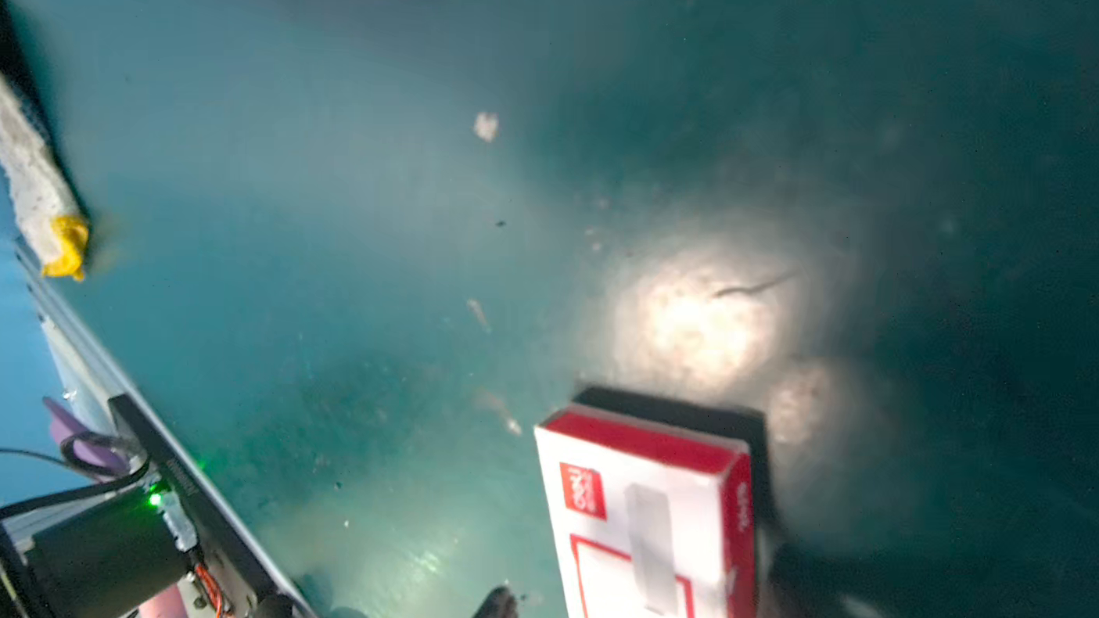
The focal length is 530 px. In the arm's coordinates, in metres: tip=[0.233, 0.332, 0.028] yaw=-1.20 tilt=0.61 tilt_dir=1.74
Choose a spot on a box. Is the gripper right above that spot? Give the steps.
Box: at (648, 488)
Going straight down, the gripper lands at: (628, 603)
Offset right in the image ≈ 0.003 m
Offset up in the image ≈ 0.025 m
Image right, in the arm's axes = (cos(yaw), sin(yaw)) = (cos(-1.20), sin(-1.20)) = (0.362, -0.932)
Image up, in the arm's axes = (-sin(yaw), cos(yaw)) = (0.932, 0.362)
Move = offset right * image right + offset up * image up = 0.003 * (0.362, -0.932) + 0.025 * (0.932, 0.362) = (0.024, 0.006) m
New position = tip + move = (0.233, 0.332) + (0.024, 0.006) = (0.257, 0.338) m
Length of the move = sqrt(0.024^2 + 0.006^2) = 0.025 m
Lined up (within 0.02 m)? 0.025 >= 0.02, so no
